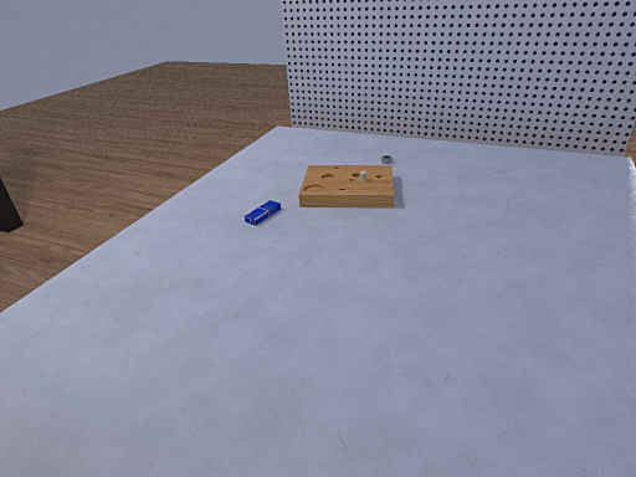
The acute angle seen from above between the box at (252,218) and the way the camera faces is 38 deg.
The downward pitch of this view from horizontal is 33 deg.
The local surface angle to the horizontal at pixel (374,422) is 0 deg.
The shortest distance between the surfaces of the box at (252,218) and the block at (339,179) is 0.041 metres.
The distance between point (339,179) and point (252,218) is 0.228 metres.
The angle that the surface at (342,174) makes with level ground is 1 deg.
